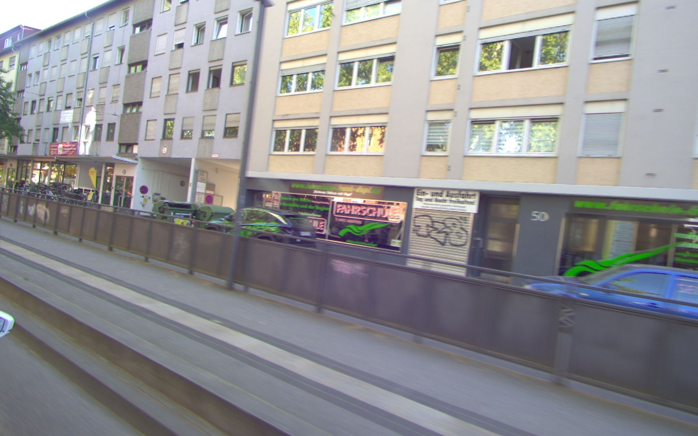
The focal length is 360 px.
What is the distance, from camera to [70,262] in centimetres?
598

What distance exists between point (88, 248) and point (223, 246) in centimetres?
416

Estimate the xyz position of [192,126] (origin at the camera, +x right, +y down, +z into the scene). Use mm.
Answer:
(-9484, -5848, 21507)

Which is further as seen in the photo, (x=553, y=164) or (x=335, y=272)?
(x=553, y=164)

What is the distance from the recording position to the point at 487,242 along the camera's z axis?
13.3 metres

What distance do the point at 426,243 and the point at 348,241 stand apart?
3432 mm

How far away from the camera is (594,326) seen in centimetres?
329

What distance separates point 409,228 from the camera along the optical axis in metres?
13.9

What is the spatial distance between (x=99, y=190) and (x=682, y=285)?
3849 centimetres

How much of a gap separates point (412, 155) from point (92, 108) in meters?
27.7

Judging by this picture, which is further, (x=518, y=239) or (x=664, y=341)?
(x=518, y=239)

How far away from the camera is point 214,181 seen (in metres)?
22.4

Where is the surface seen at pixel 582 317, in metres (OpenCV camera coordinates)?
(2.17, 0.81, 3.35)

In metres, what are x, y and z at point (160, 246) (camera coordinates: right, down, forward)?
(-3.66, 0.35, 6.89)

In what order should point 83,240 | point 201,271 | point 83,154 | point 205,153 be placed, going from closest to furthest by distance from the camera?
point 201,271 < point 83,240 < point 205,153 < point 83,154

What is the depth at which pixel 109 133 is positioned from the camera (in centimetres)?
2694

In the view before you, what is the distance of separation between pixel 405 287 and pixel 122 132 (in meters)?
28.1

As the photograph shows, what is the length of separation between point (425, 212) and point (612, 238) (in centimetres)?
587

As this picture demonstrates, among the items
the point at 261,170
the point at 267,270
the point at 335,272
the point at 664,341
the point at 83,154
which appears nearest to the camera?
the point at 664,341

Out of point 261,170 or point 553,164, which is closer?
point 553,164

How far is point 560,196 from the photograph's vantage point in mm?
11339

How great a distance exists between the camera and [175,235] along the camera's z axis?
6.66 m

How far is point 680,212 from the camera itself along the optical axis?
987cm
